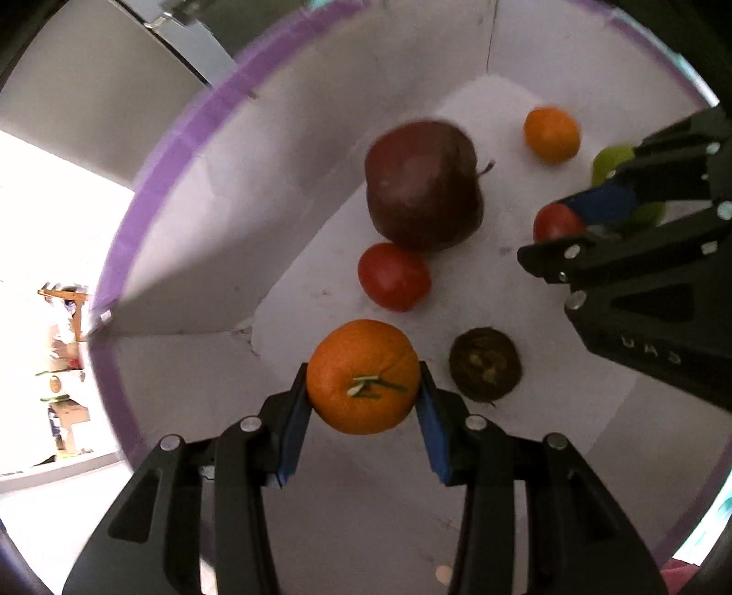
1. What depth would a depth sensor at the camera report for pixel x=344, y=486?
about 14.2 centimeters
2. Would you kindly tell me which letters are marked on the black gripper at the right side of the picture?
They look like "UAS"
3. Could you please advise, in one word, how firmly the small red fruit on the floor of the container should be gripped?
Gently
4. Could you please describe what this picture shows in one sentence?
A black gripper holds an orange fruit above a pale, purple-rimmed container with several other fruits in it, while a second black gripper reaches in from the right with a small red item at its tips.
